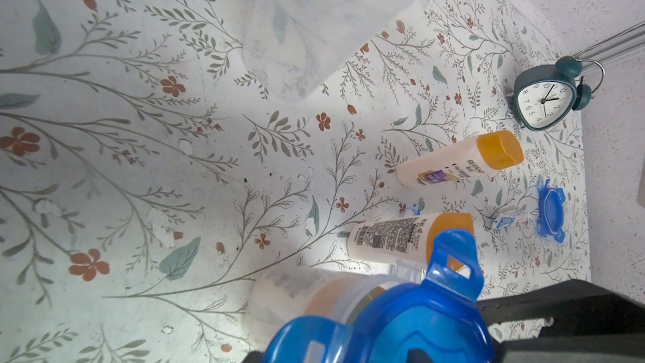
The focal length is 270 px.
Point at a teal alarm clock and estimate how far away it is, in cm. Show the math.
Pixel: (549, 93)
Edges: (545, 65), (570, 109)
Size in the image = √((570 - 545)² + (109 - 65)²) = 51 px
Actual size ≈ 8.0 cm
Distance = focal length · actual size / size in the image = 270 · 8.0 / 51 = 42.4 cm
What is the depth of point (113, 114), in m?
0.18
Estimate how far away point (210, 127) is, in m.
0.21
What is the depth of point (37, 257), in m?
0.15
